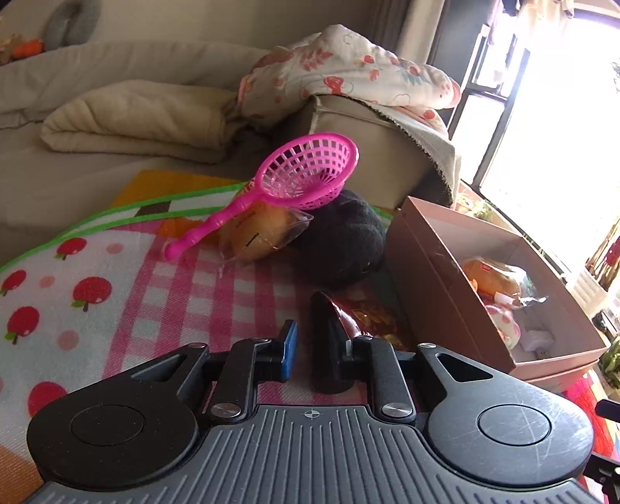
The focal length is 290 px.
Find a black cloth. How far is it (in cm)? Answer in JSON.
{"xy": [341, 240], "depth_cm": 20.4}
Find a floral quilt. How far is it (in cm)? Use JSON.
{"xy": [349, 70], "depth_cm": 38.7}
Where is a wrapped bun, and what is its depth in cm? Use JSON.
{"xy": [260, 237], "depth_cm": 20.2}
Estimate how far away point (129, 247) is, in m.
0.198
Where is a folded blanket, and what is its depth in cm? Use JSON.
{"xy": [136, 116], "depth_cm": 43.0}
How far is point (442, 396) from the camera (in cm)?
6.7
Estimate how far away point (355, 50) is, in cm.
38.9
